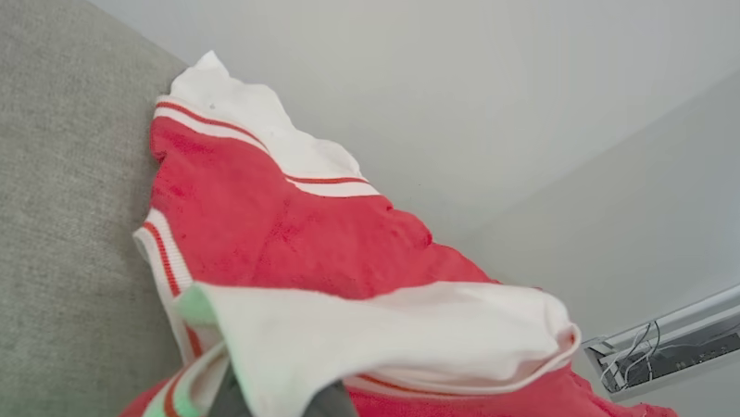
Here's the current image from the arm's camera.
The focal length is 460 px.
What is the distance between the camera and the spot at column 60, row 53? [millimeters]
218 millimeters.
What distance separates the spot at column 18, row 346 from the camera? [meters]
0.120 meters.
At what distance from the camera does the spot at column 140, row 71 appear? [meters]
0.256 meters.
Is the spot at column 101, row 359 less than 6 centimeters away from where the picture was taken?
Nope.
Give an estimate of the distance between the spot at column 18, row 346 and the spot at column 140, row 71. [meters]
0.186 meters.
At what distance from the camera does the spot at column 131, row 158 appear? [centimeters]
20.9 centimeters.
